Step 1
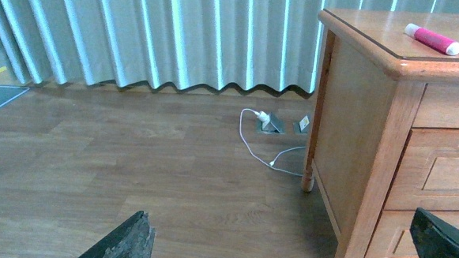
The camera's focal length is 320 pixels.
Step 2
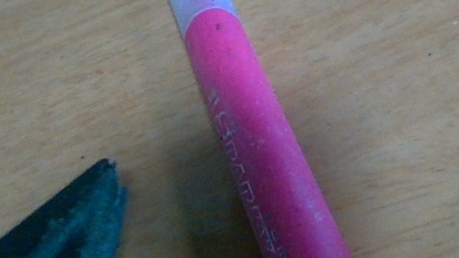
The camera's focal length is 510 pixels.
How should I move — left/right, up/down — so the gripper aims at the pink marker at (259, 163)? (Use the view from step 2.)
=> 1.1 cm to the left; 0.5 cm up
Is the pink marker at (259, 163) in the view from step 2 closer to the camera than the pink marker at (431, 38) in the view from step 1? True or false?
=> true
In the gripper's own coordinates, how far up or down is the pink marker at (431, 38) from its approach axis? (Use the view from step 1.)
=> 0.3 cm up
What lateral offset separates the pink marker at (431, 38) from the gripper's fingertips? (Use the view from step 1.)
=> 23.5 cm to the right
